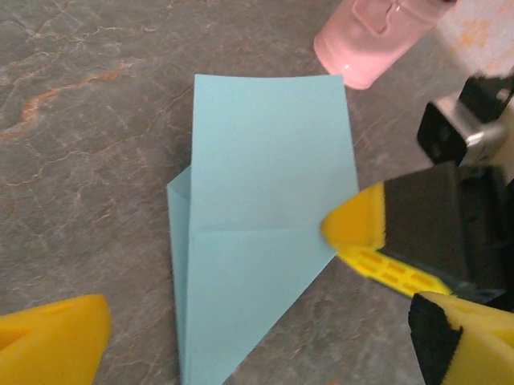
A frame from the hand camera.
<question>Report the horizontal and vertical correction that brings the gripper in line with the paper @ x=271, y=168.</question>
<answer>0.9 cm right / 0.1 cm up</answer>
<question>How far left/right must the TCP travel to sit in line with the pink cup @ x=366, y=34?</question>
<answer>10.9 cm right</answer>
<question>So how far away from us is the paper @ x=271, y=168 in this picture?</question>
<answer>19.5 cm</answer>
<question>Determine the axial distance between the fingertips and the pink cup @ x=366, y=34.</question>
<answer>28.9 cm</answer>
